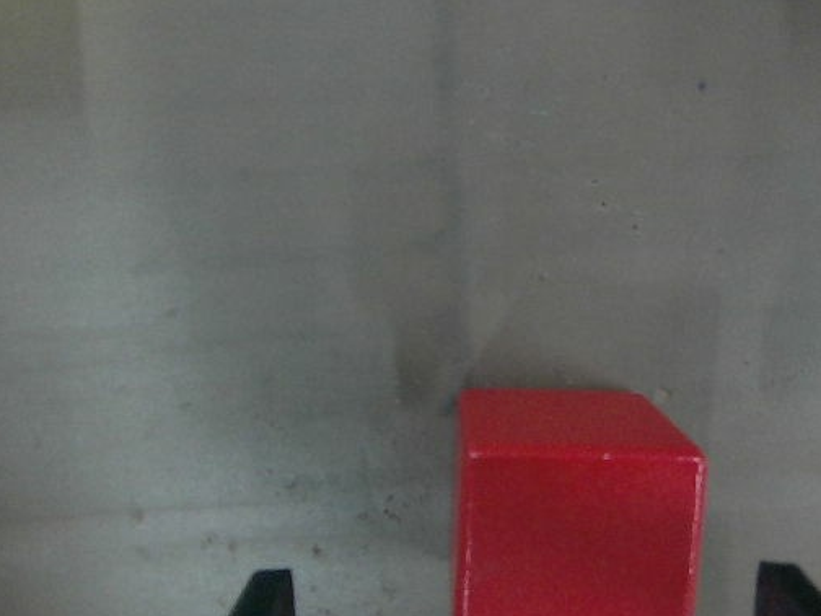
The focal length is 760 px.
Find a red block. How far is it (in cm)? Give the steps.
Pixel: (582, 484)
Endpoints: (458, 529), (699, 536)
Size in the image = sqrt((699 - 458)^2 + (536 - 529)^2) = 241 px
Real size: about 4.7 cm
Depth = focal length * real size / size in the image = 760 * 4.7 / 241 = 14.8 cm
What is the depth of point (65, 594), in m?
0.199
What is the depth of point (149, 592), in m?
0.199
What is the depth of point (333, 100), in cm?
18.1
